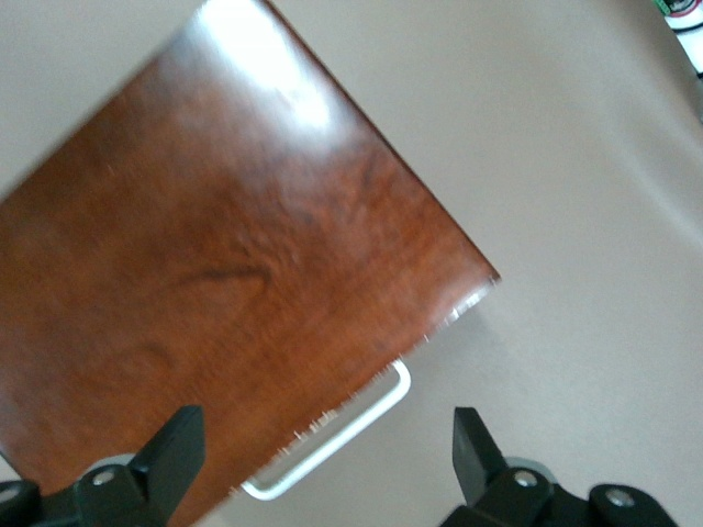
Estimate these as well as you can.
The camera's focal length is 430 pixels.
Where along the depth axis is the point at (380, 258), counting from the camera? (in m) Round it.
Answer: 0.27 meters
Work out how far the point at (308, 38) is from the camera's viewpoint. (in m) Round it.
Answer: 0.48 meters
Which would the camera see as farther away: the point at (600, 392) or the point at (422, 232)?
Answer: the point at (600, 392)
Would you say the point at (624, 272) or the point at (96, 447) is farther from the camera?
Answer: the point at (624, 272)
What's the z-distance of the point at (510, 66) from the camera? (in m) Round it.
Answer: 0.47 meters
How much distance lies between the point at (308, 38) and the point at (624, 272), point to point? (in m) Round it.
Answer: 0.44 meters
